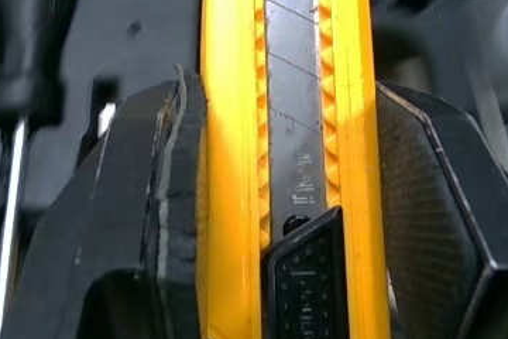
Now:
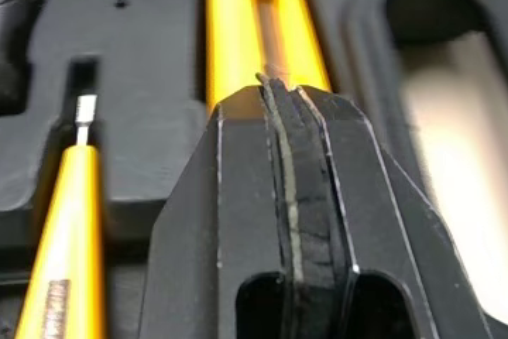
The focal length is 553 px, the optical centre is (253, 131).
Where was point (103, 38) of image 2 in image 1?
[122, 59]
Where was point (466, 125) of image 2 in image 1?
hidden
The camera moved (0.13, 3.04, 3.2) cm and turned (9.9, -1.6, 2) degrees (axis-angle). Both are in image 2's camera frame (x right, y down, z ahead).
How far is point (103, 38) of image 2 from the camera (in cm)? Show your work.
Match in image 1: (122, 59)
Lens distortion: small
Corrected for the turn = (122, 59) rotated by (-9.9, 1.6, -2) degrees = (138, 159)
Shift in y = 159 - 38 = 121 px
Pixels from centre = 159 - 131 = 28 px
Depth = (focal length * move down - pixels from centre * move ahead) / shift = (553 * 3.04 - 28 * 3.2) / 121 = (1681.12 - 89.6) / 121 = 1591.52 / 121 = 13.2 cm
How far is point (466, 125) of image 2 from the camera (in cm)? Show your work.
Match in image 1: hidden, so can't triangulate
Estimated depth ≈ 14.8 cm
